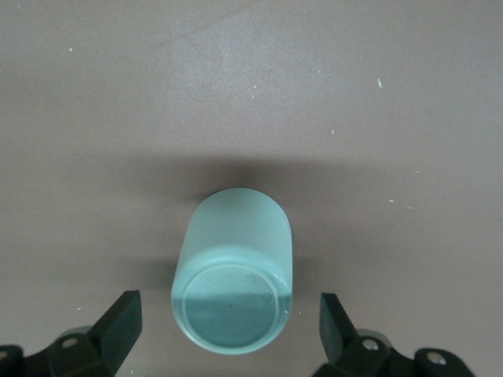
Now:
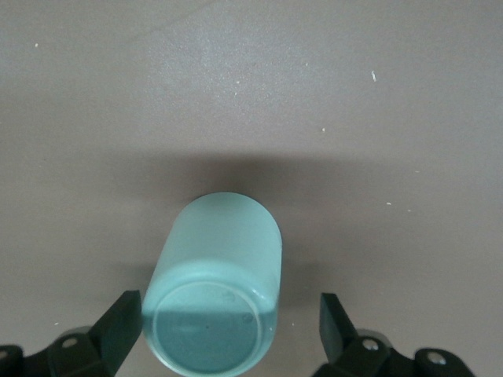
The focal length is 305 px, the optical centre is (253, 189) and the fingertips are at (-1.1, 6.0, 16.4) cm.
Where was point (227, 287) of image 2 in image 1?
[250, 269]
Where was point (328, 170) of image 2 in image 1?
[336, 168]
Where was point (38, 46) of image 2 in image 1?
[73, 51]
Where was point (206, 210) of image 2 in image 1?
[224, 204]
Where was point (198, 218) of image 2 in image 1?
[217, 211]
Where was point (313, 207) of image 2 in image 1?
[321, 204]
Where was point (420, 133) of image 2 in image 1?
[421, 136]
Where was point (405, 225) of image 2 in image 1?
[405, 221]
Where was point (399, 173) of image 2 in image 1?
[401, 172]
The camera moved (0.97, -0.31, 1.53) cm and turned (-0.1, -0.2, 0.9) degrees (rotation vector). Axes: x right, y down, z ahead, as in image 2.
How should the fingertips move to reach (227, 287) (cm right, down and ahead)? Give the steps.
Match in image 1: (250, 269)
Lens distortion: small
Corrected for the turn = (250, 269) rotated by (0.1, 0.2, -0.9) degrees = (252, 268)
Parallax in x = 252 - 227 = 25 px
Pixels from centre = 252 - 253 = -1 px
Depth = (focal length × move right - pixels from centre × move ahead) / parallax = (305 × 0.97 - (-1) × 1.53) / 25 = (295.85 - (-1.53)) / 25 = 297.38 / 25 = 11.9 cm
Right of the camera = (x - centre x) × depth / focal length = (227 - 253) × 11.9 / 305 = -1.0 cm
Down from the camera = (y - centre y) × depth / focal length = (287 - 189) × 11.9 / 305 = 3.8 cm
From the fingertips = (right, down, depth) - fingertips = (-1.0, 3.8, 11.9) - (-1.1, 6.0, 16.4) = (0.1, -2.2, -4.5) cm
Between the fingers? no
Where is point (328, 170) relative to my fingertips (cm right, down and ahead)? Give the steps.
Match in image 1: (336, 168)
Lens distortion: small
Corrected for the turn = (336, 168) rotated by (0.1, 0.2, -0.9) degrees = (337, 166)
Parallax in x = 337 - 328 = 9 px, too small to triangulate
Depth ≈ 19.0 cm
Right of the camera = (x - centre x) × depth / focal length = (328 - 253) × 19.0 / 305 = 4.7 cm
Down from the camera = (y - centre y) × depth / focal length = (170 - 189) × 19.0 / 305 = -1.2 cm
From the fingertips = (right, down, depth) - fingertips = (4.7, -1.2, 19.0) - (-1.1, 6.0, 16.4) = (5.8, -7.2, 2.6) cm
Between the fingers? no
